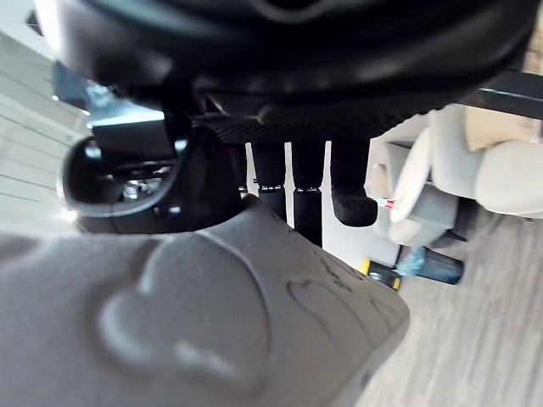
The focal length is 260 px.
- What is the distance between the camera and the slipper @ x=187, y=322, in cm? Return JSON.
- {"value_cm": 4.7}
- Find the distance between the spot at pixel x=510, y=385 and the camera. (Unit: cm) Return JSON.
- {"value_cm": 92.1}
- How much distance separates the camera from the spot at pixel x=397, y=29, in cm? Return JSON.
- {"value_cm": 3.4}
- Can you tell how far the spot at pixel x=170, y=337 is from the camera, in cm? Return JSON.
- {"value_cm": 4.4}
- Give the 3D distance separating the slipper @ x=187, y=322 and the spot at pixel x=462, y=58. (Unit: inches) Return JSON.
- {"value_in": 2.5}
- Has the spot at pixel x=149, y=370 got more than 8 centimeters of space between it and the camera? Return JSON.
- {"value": false}
